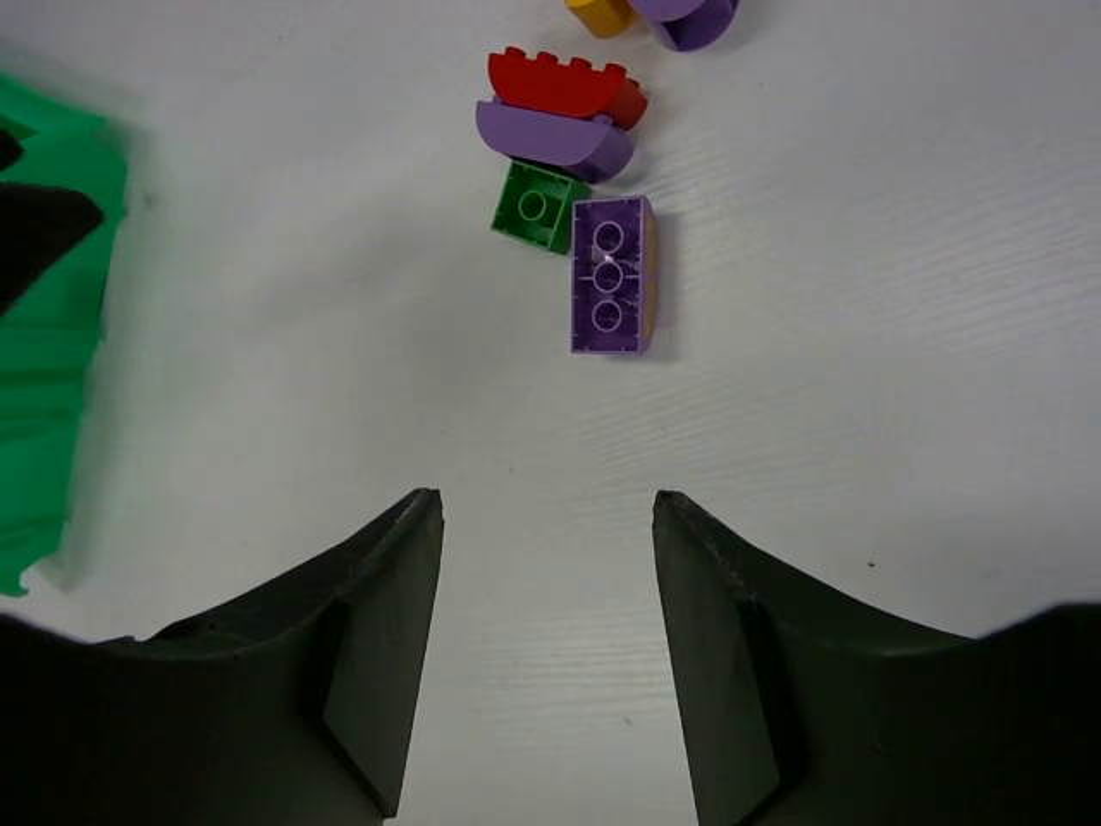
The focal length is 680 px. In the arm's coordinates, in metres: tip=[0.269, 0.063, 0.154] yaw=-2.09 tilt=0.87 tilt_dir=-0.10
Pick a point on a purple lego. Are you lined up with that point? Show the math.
Purple lego: pixel (613, 228)
Going straight down, the gripper lands at: (710, 430)
Offset right in the image ~ -0.037 m
Offset up in the image ~ 0.085 m
Image right, in the arm's axes = (cos(yaw), sin(yaw)) = (cos(-2.09), sin(-2.09)) = (-0.496, -0.868)
Image up, in the arm's axes = (-sin(yaw), cos(yaw)) = (0.868, -0.496)
Move = offset right * image right + offset up * image up = -0.037 * (-0.496, -0.868) + 0.085 * (0.868, -0.496) = (0.092, -0.010) m
Target = tip + move = (0.269, 0.063) + (0.092, -0.010) = (0.361, 0.053) m
Length of the move = sqrt(0.092**2 + (-0.010)**2) = 0.093 m
Lined up (within 0.02 m)? 0.093 >= 0.02, so no
